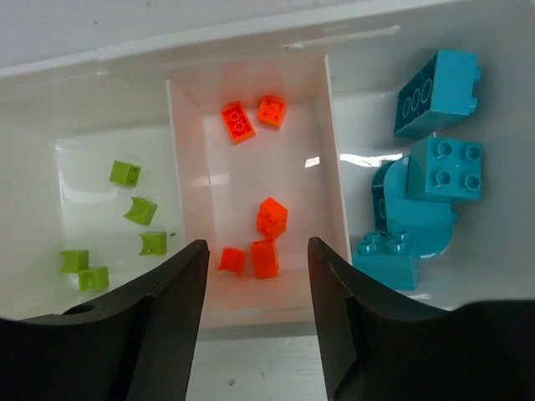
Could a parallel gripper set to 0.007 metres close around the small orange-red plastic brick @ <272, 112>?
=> No
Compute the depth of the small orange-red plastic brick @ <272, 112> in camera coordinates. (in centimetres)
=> 22.5
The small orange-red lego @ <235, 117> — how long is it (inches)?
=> 1.0
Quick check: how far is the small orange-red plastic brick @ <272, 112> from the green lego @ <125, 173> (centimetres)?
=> 11.3
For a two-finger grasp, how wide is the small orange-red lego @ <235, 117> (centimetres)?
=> 1.6
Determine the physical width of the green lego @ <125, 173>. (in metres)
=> 0.019
